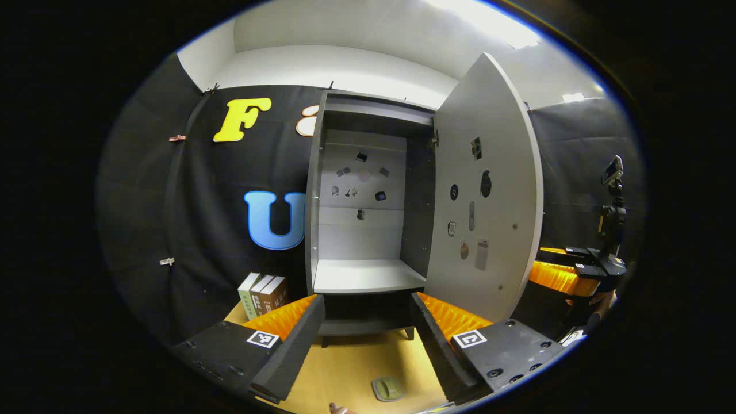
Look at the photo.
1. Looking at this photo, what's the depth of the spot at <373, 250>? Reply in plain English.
In camera coordinates, the spot at <373, 250> has a depth of 774 mm.
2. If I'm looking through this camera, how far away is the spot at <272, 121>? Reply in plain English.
Looking through the camera, the spot at <272, 121> is about 765 mm away.
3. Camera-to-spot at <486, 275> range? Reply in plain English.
The estimated depth of the spot at <486, 275> from the camera is 288 mm.
